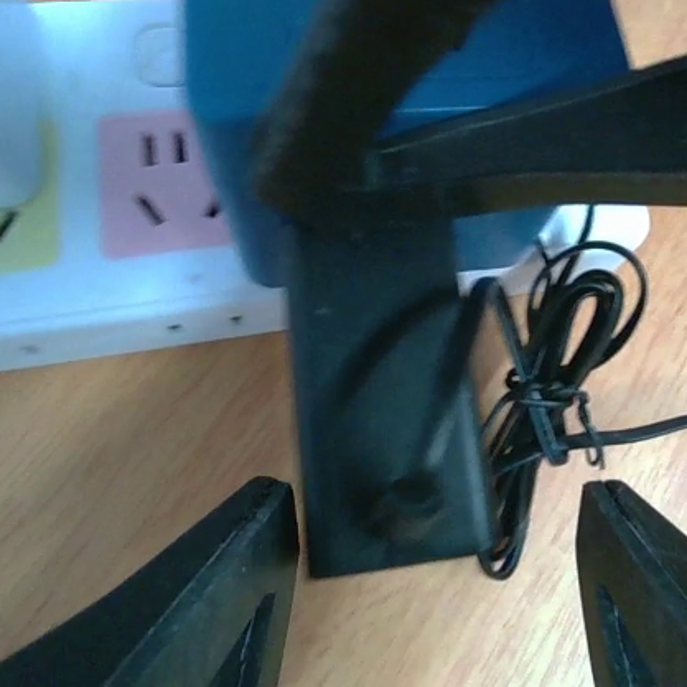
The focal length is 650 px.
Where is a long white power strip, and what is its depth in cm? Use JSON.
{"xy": [20, 287], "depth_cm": 12.3}
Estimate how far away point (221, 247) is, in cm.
13.1
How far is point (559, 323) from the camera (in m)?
0.135
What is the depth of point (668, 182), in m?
0.068
